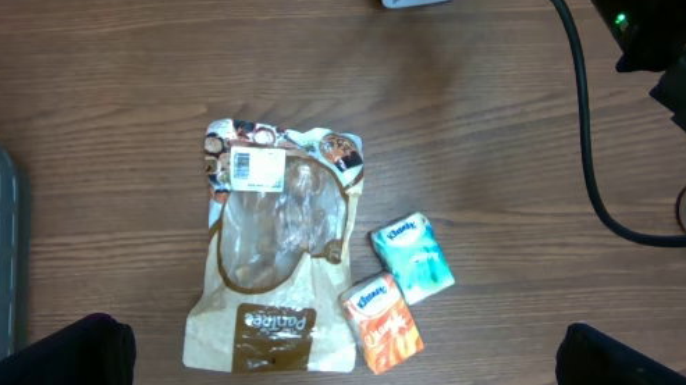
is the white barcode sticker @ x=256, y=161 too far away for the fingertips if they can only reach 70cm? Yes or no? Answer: no
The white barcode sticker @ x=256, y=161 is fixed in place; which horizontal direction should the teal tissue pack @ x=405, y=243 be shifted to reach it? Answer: left
